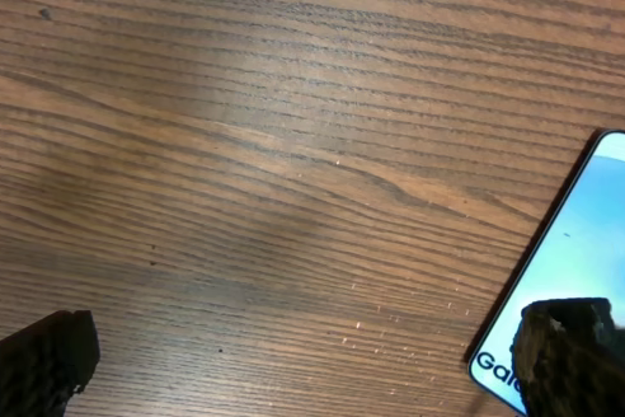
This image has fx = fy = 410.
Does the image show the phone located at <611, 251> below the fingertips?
No.
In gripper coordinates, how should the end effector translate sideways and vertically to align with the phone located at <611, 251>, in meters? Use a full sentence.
It's 0.181m to the right and 0.059m down in the gripper's frame.
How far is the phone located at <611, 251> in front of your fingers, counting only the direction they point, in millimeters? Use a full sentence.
For the fingertips to be even with the phone located at <611, 251>, the arm must advance 119mm.
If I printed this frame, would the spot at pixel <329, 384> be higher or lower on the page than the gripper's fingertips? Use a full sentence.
The spot at pixel <329, 384> is lower in the frame.
